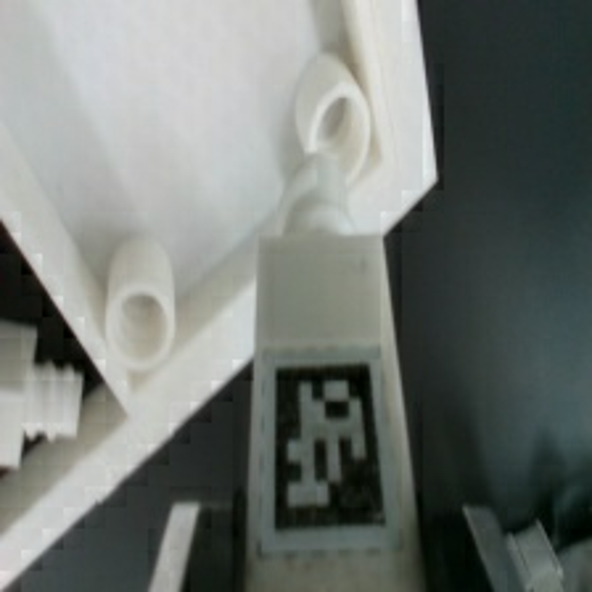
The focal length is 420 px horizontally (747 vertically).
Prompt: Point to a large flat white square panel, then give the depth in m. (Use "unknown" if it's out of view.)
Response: column 186, row 186, 0.221m

